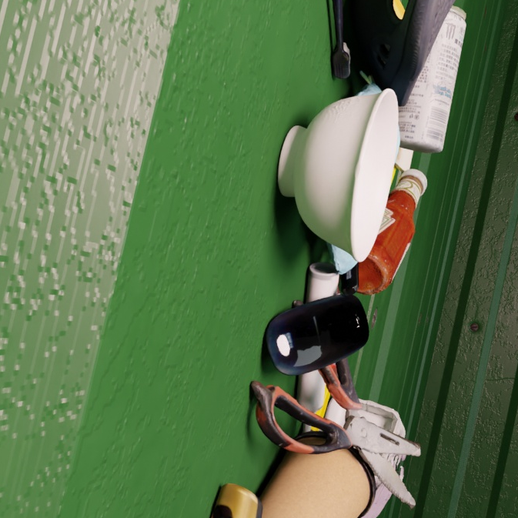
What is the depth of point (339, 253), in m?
0.581
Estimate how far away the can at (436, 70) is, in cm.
74.0
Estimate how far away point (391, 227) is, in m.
0.740
